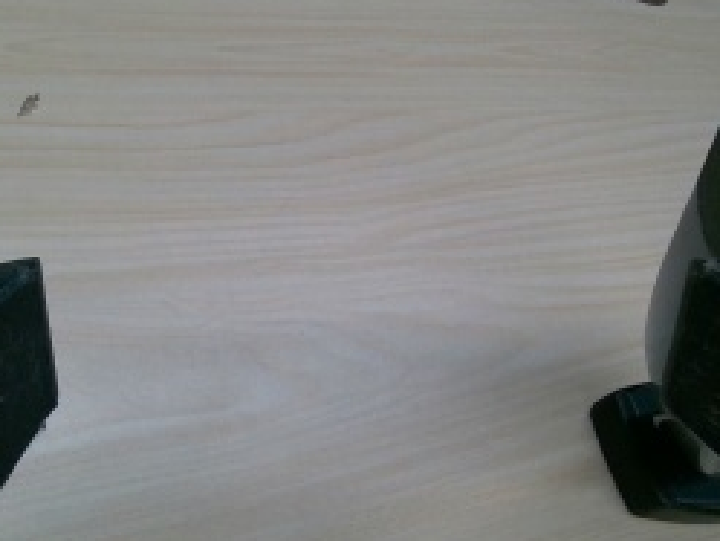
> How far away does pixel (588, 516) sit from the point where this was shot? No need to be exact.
23 centimetres
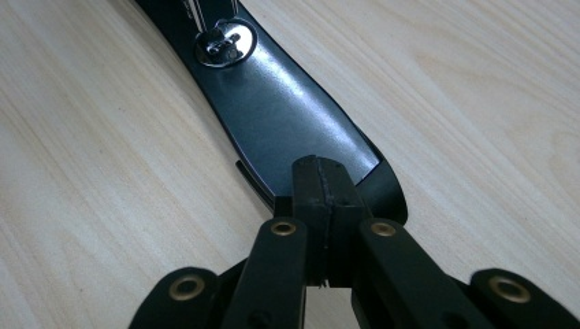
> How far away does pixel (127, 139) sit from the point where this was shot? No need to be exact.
13 centimetres
